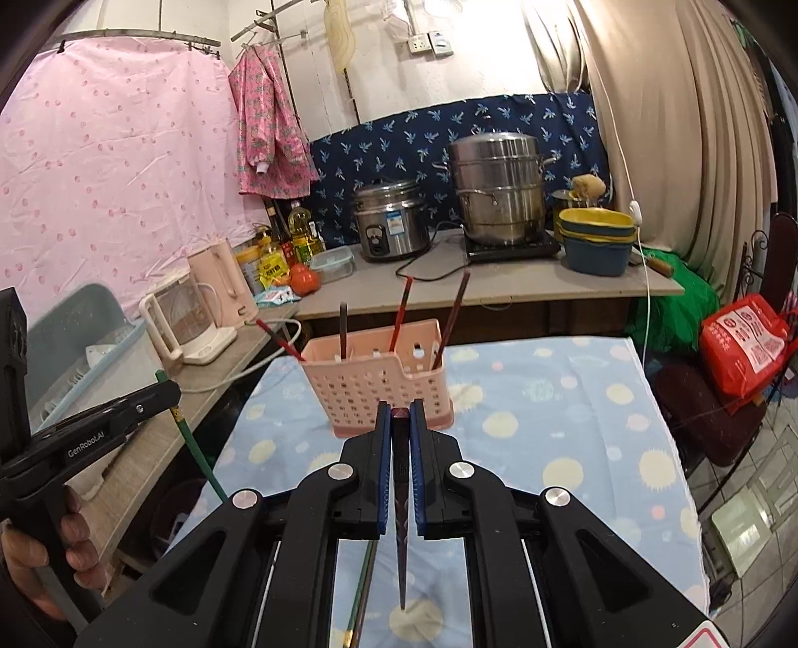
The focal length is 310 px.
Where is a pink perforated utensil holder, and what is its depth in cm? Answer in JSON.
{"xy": [350, 388], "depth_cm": 40.0}
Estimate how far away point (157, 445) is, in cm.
41.0
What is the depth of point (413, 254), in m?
1.027
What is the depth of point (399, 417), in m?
0.116
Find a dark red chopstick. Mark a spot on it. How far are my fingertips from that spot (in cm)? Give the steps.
Where the fingertips would meet: pixel (403, 420), depth ≈ 12.9 cm
Dark red chopstick: pixel (467, 275), depth ≈ 37.8 cm
Forward = object depth − fingertip depth = 37.8 − 12.9 = 24.9 cm
Right of the fingertips ≈ 8.2 cm
Down from the fingertips ≈ -11.1 cm
Distance = √(forward² + right² + down²) = √(24.9² + 8.2² + (-11.1)²) = 28.5 cm
